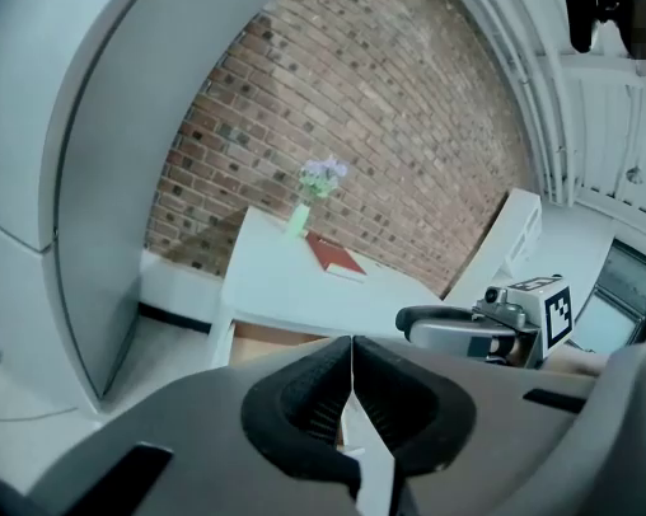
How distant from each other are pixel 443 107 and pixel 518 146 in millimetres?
1264

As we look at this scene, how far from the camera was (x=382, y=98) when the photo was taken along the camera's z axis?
0.746 meters

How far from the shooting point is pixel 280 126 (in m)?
0.722

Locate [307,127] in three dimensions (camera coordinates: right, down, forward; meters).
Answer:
(-0.086, -0.578, 0.752)

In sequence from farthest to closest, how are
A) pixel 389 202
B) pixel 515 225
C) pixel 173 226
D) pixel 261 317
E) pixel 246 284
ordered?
1. pixel 515 225
2. pixel 389 202
3. pixel 173 226
4. pixel 246 284
5. pixel 261 317

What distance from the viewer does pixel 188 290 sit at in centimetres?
92.5

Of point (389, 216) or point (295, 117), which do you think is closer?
point (295, 117)

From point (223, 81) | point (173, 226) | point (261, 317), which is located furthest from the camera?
point (173, 226)

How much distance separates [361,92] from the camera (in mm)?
714

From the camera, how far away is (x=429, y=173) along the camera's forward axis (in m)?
1.032

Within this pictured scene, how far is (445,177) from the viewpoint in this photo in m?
1.082

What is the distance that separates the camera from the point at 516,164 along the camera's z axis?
1239mm

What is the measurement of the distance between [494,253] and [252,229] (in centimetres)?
194.0

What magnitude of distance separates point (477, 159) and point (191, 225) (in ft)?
6.286

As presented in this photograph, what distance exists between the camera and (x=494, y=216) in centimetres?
146.9

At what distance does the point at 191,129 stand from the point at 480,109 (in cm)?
178.7

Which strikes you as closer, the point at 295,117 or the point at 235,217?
the point at 295,117

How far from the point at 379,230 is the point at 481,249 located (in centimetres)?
121.6

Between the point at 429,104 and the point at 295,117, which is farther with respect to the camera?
the point at 429,104

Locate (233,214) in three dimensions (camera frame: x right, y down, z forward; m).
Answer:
(-0.419, -0.197, 0.852)

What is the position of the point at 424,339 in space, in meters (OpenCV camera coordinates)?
(0.092, 0.079, 0.158)

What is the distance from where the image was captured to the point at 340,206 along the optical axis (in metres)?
0.985

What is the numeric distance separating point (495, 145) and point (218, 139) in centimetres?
196.7
